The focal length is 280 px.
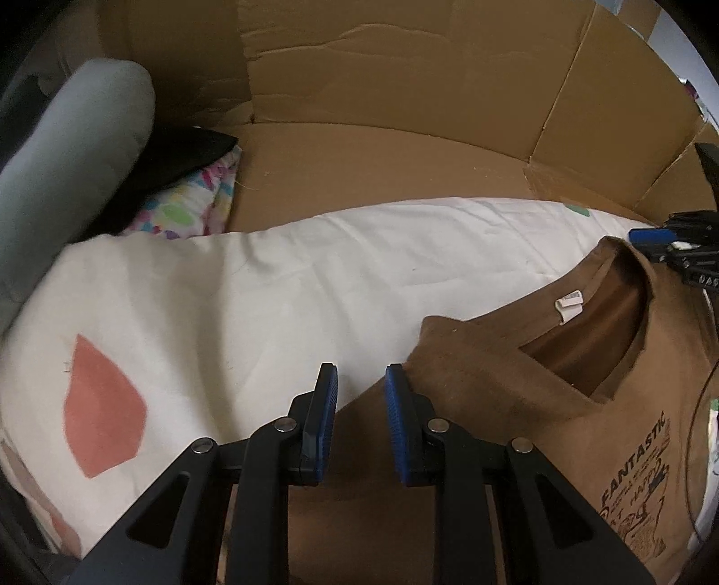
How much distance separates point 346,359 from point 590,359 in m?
0.15

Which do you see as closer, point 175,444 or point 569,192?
point 175,444

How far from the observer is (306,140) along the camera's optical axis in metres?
0.22

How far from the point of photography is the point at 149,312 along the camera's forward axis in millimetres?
103

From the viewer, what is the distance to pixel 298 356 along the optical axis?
0.448 ft

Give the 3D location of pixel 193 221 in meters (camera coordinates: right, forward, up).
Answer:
(-0.106, 0.147, 0.052)

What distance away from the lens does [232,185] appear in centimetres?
18.9

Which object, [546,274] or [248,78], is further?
[248,78]

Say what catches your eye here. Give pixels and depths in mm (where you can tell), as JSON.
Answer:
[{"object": "brown T-shirt", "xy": [516, 406], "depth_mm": 107}, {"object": "multicoloured cloth", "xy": [188, 207], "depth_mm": 146}, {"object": "white sheet", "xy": [269, 293], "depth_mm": 146}, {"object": "grey neck pillow", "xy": [67, 156]}]

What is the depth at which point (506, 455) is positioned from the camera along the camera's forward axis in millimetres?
63

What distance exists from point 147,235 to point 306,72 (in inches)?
7.99

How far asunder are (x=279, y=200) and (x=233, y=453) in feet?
0.58

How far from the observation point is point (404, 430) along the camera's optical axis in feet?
0.25

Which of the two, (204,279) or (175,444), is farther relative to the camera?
(204,279)

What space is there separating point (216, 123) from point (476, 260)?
29.0 centimetres

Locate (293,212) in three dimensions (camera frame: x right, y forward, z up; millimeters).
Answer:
(-49, 190, 66)

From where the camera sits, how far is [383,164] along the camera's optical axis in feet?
0.70

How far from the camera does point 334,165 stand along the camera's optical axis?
209mm
